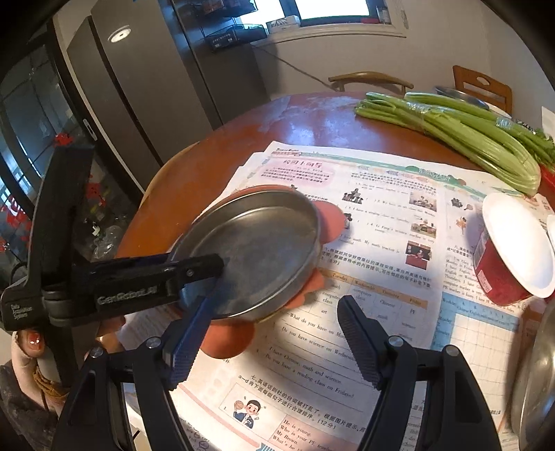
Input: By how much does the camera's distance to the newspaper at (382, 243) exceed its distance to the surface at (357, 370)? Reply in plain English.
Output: 58 mm farther.
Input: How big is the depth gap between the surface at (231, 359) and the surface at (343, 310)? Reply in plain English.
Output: My estimate is 47 mm.
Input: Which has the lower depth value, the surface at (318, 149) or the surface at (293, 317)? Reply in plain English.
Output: The surface at (293, 317) sits closer.
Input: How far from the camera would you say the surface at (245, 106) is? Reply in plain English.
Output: Close to 978 mm.
